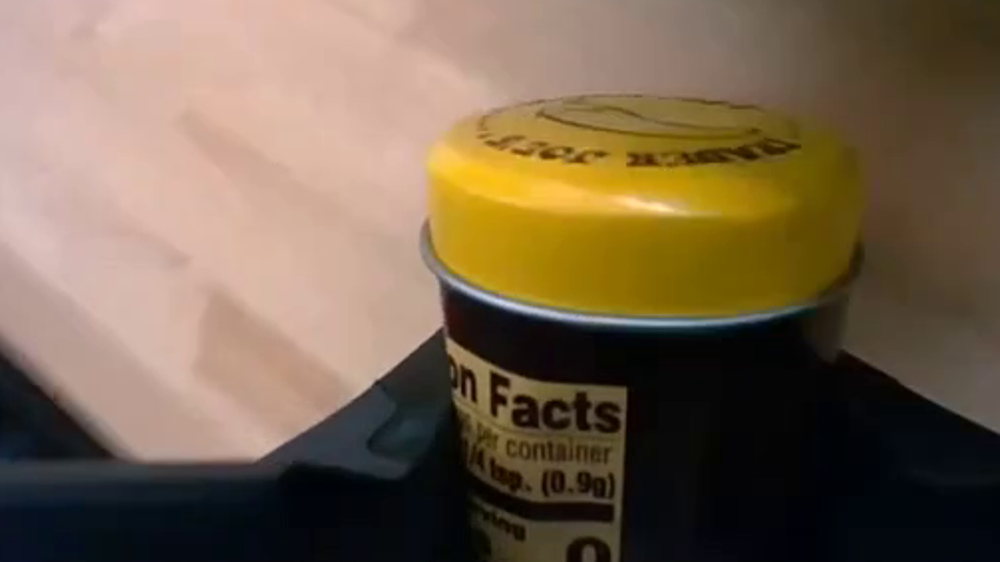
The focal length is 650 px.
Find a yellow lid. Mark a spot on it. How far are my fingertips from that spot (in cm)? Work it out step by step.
Where the fingertips would meet: pixel (619, 327), depth ≈ 10.9 cm
Yellow lid: pixel (631, 205), depth ≈ 5.7 cm
Ahead = object depth - fingertip depth = 5.7 - 10.9 = -5.2 cm
Right of the fingertips ≈ -0.4 cm
Down from the fingertips ≈ -2.0 cm
Straight-line distance = √(ahead² + right² + down²) = √((-5.2)² + (-0.4)² + (-2.0)²) = 5.6 cm
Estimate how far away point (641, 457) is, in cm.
6.5
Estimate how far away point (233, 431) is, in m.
0.205
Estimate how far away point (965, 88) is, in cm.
10.5
